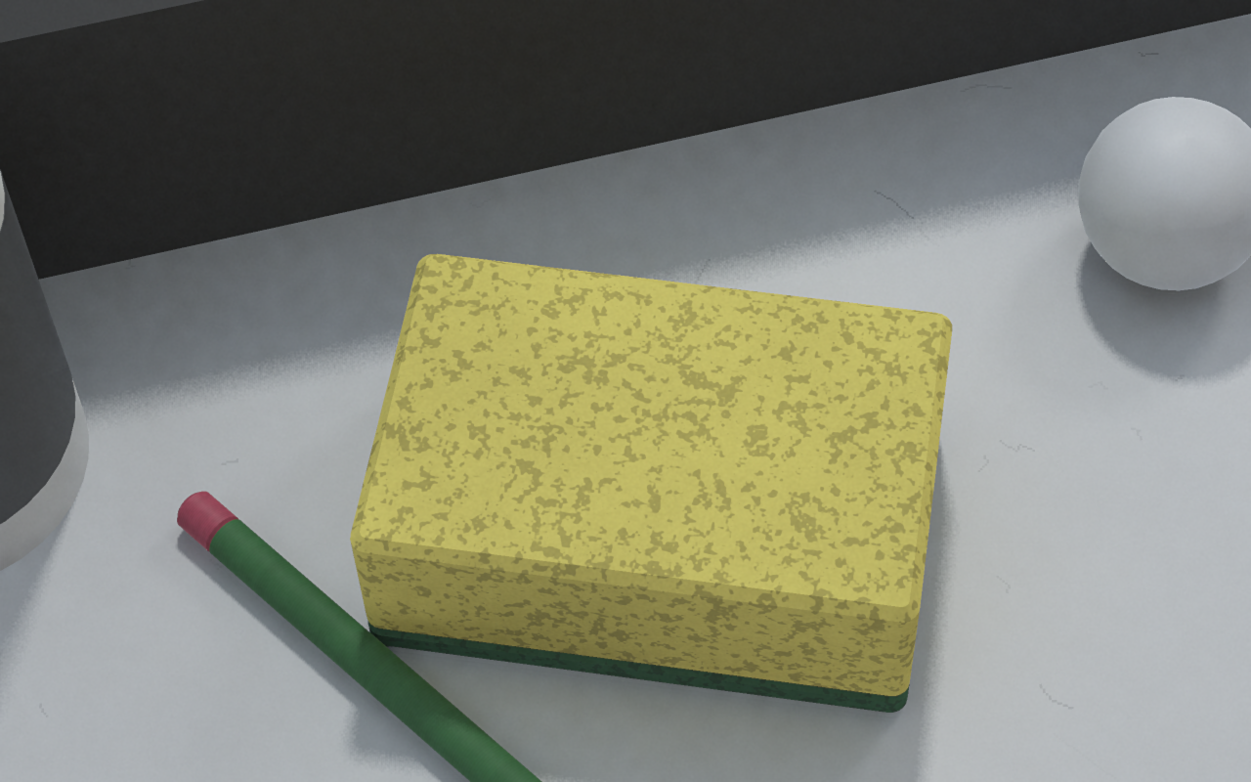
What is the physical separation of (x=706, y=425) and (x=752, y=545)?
0.027m

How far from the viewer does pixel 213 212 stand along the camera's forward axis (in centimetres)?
58.5

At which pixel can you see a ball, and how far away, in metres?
[1170,194], 0.550 metres

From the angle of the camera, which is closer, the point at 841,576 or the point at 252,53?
the point at 841,576

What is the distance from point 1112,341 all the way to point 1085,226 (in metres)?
0.025

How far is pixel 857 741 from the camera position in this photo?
20.67 inches

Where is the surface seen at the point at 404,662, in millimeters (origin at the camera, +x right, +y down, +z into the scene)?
(-43, 52, 530)

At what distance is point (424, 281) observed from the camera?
21.18 inches

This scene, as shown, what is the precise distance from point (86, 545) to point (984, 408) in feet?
0.604

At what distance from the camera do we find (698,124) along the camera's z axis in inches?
23.75

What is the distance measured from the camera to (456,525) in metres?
0.508

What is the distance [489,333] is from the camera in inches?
20.90

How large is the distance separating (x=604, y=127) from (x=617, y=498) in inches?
4.53

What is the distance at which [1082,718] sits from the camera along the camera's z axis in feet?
1.728

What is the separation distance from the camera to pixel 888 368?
52.4 cm

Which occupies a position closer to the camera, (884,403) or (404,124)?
(884,403)

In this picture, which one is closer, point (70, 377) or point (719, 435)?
point (719, 435)

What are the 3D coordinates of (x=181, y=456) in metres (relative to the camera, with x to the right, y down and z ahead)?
(-0.091, 0.013, 0.564)
